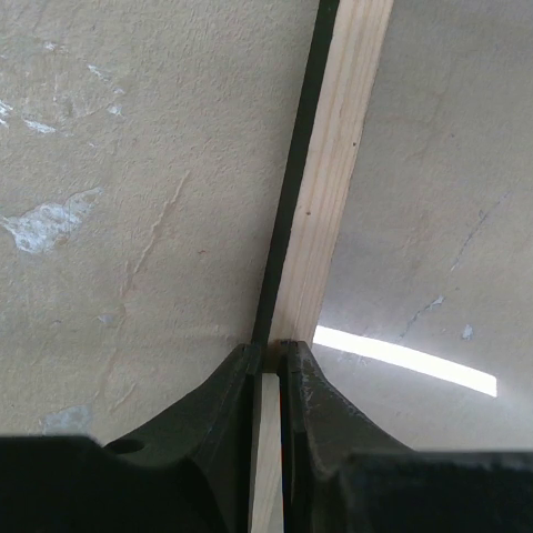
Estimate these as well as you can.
Query: Point to the wood rail. Answer 'absent' if you can't see it.
Result: 324,201
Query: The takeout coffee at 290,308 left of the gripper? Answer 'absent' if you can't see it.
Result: absent
